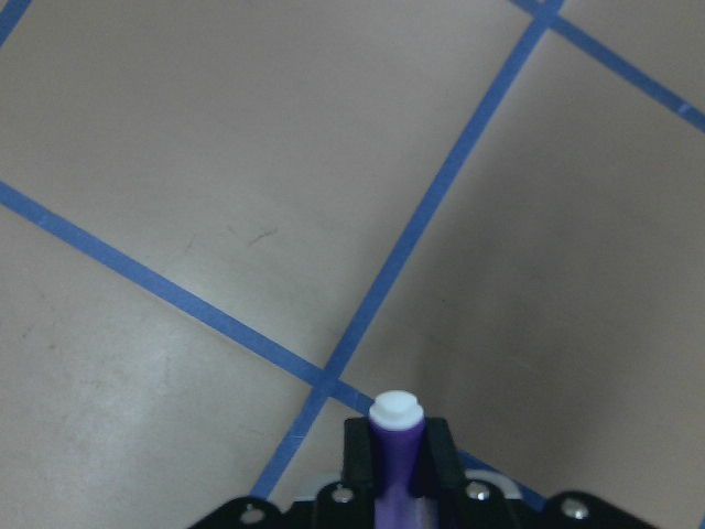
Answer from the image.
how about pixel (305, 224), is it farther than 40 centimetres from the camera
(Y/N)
N
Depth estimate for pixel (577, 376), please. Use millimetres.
292 millimetres
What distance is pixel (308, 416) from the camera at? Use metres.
0.278 metres
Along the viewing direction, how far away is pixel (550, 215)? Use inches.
11.6 inches
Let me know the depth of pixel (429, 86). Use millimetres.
289 millimetres
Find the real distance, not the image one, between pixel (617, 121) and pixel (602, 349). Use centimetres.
13.4 centimetres
